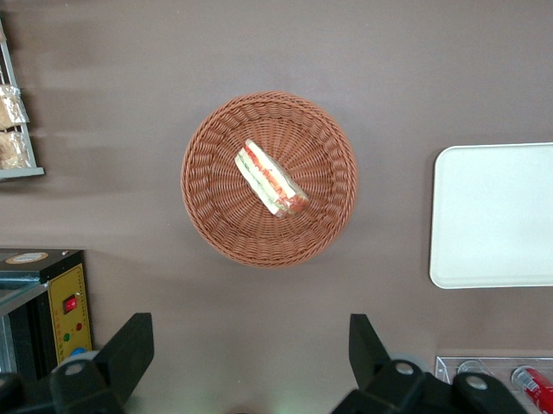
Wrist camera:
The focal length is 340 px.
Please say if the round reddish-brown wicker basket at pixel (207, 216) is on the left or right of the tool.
left

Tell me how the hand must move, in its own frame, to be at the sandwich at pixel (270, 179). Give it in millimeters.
right: 1 / up: 42 / forward: 356

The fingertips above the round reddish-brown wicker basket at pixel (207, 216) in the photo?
Nope

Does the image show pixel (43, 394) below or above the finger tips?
Below

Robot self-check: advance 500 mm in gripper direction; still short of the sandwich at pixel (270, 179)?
Nope

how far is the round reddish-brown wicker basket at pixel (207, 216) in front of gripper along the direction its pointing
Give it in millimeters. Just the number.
433

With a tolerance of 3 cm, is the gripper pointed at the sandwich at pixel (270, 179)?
Nope

